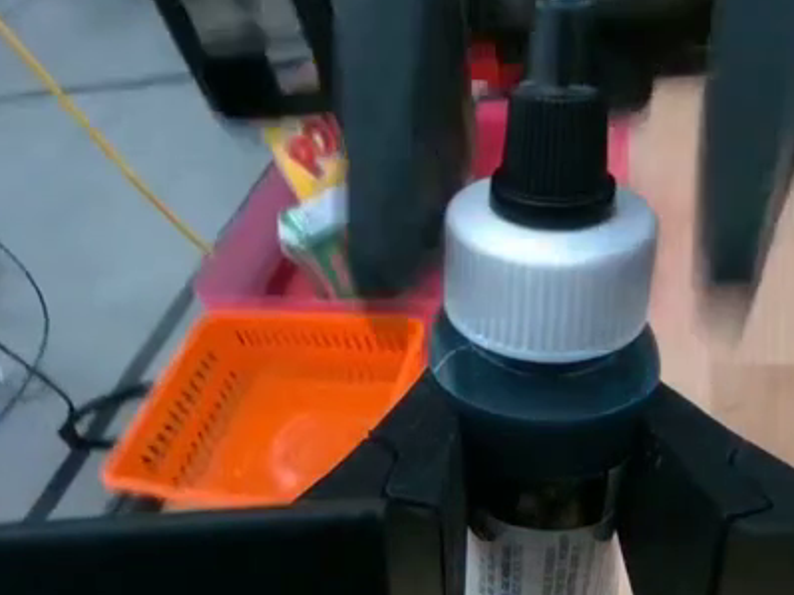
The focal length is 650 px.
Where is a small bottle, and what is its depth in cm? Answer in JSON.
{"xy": [544, 349], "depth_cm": 7.5}
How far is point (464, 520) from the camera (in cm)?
6.3
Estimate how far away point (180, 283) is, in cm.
191.9
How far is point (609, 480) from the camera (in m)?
0.08
